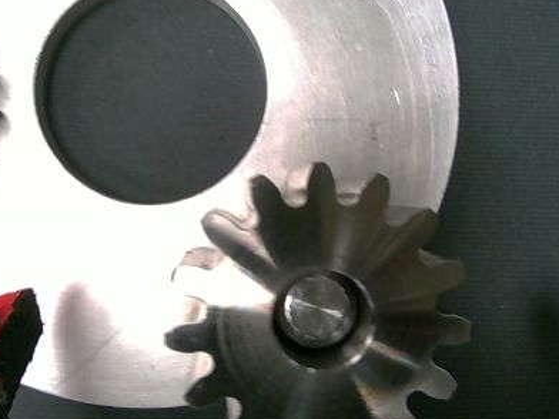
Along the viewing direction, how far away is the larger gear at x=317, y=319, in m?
Approximately 0.089 m.
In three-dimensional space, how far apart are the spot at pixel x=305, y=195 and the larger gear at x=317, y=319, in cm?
About 2.0 cm, straight-line.
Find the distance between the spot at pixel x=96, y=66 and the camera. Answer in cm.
12.2 cm.
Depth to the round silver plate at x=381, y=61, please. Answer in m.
Roughly 0.120 m from the viewpoint.
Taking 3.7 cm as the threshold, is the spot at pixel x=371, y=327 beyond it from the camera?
Yes
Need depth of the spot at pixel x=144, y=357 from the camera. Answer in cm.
Its depth is about 12.0 cm.
